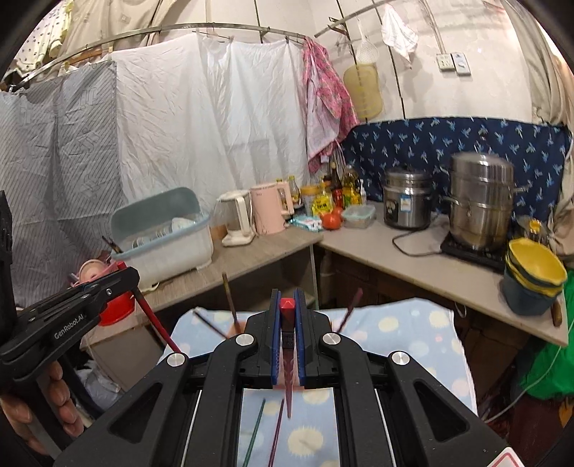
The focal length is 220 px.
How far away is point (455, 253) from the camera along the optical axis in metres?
0.632

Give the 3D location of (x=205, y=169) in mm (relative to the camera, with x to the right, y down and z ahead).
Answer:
(-393, -341, 956)

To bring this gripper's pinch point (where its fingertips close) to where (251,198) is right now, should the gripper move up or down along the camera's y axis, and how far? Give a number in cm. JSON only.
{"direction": "up", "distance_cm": 23.5}

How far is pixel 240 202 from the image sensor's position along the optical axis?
91.3 cm

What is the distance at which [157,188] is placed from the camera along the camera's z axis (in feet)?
2.825

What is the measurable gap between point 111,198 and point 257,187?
2.250 ft

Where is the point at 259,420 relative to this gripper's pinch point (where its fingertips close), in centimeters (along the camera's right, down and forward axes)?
(-5.7, 30.3, 19.3)

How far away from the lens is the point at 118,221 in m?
0.684

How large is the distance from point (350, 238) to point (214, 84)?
3.235 feet

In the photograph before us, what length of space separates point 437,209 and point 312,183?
2.565 feet

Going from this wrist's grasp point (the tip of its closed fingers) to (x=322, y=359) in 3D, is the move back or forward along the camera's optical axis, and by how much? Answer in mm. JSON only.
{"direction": "back", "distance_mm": 61}

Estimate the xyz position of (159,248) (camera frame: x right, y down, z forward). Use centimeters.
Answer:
(-44.8, 2.3, 67.9)

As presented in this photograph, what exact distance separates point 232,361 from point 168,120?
1051 millimetres

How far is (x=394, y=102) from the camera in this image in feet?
3.362

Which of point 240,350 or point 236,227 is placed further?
point 236,227

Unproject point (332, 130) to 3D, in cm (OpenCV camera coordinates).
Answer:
(26.7, -68.3, 123.7)

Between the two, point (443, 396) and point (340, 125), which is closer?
point (443, 396)

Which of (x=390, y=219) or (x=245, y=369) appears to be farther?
(x=390, y=219)

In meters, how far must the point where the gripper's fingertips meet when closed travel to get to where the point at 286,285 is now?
1.139

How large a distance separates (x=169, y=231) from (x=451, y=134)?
1.367m

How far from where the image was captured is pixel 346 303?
3.738ft

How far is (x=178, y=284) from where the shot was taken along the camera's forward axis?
2.410 ft

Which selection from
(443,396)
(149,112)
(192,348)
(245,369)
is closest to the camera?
(443,396)

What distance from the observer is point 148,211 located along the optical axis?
77.4 cm

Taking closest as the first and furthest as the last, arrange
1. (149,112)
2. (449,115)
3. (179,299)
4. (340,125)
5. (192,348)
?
1. (192,348)
2. (179,299)
3. (149,112)
4. (449,115)
5. (340,125)

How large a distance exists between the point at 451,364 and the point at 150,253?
91.5 centimetres

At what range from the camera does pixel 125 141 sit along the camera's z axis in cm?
69.9
